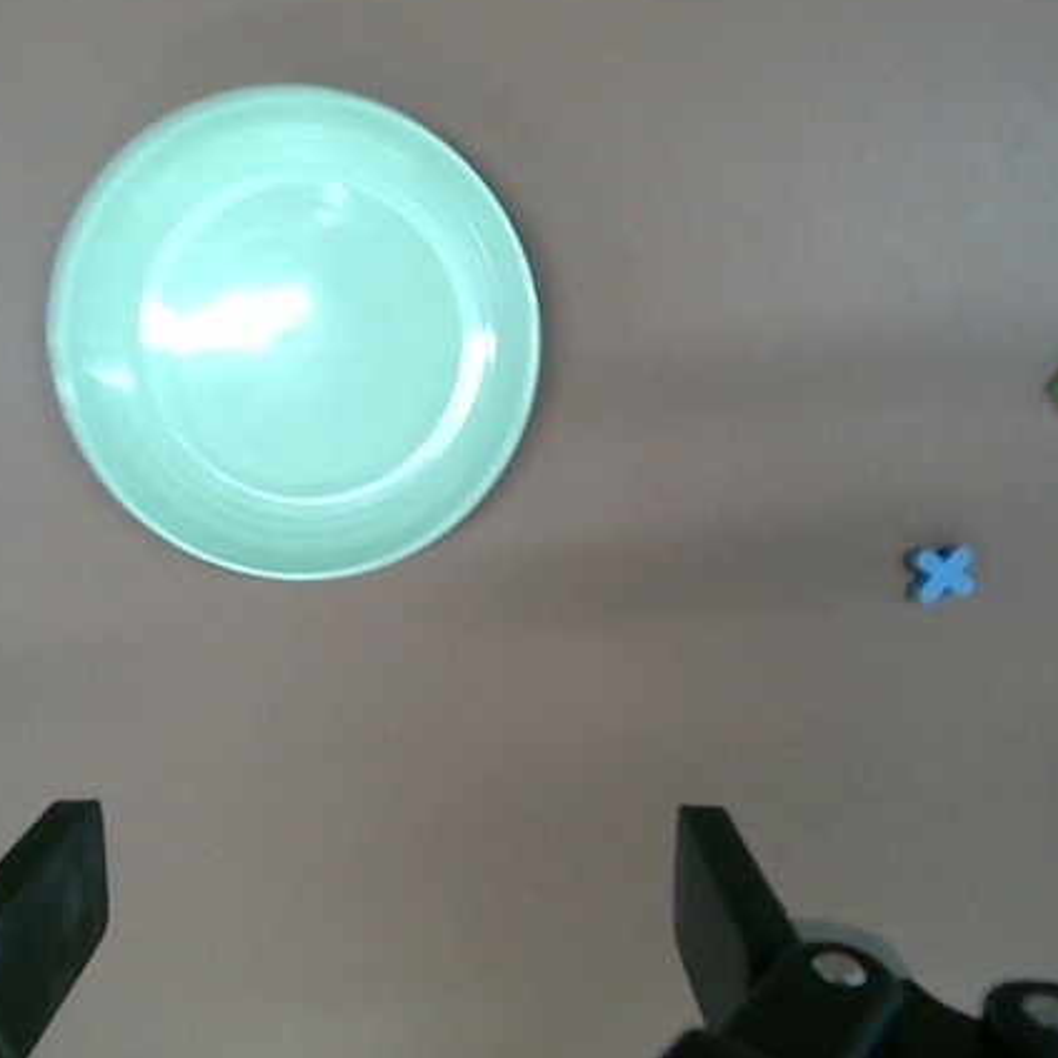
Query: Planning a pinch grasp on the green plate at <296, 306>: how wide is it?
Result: 20.1 cm
